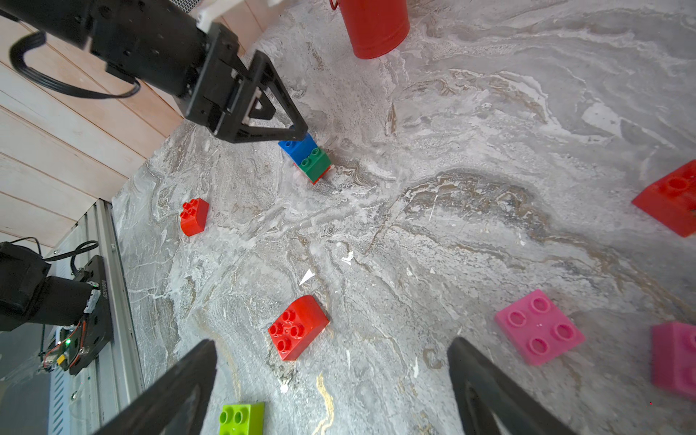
Rebuilding this photo as paper cutout layers, should the pink brick at 542,332 be placed behind the blue brick at 298,150? Answer: no
Which is nearer the right edge of the frame, the lime green brick at 240,417 or the pink brick at 542,332? Answer: the pink brick
If the pink brick at 542,332 got shoved away from the lime green brick at 240,417, would it move to the right from the camera's view? Answer: yes
